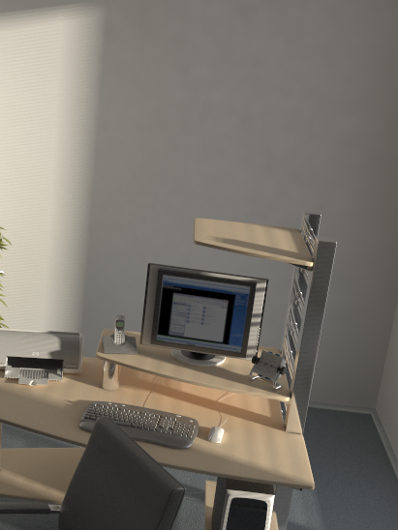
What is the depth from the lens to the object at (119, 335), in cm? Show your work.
Opposite edges: (120, 315), (119, 354)
Physical span across the view ≈ 17.5 cm
Span in the image = sqrt((120 - 119)^2 + (354 - 315)^2) = 39 px
Focal length ≈ 860 px
Depth = focal length * physical span / span in the image = 860 * 17.5 / 39 = 385.9 cm
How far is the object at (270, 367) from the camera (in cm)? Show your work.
Opposite edges: (263, 350), (278, 388)
Physical span across the view ≈ 17.6 cm
Span in the image = sqrt((278 - 263)^2 + (388 - 350)^2) = 41 px
Depth = focal length * physical span / span in the image = 860 * 17.6 / 41 = 369.2 cm
